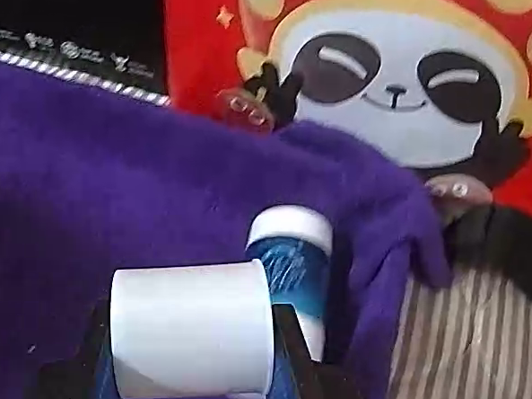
### Is the width of the white cylinder at (194, 328) above 2.4 inches?
no

### The white cylinder at (194, 328) is how far from the camera? Round it. Spell it out.
four inches

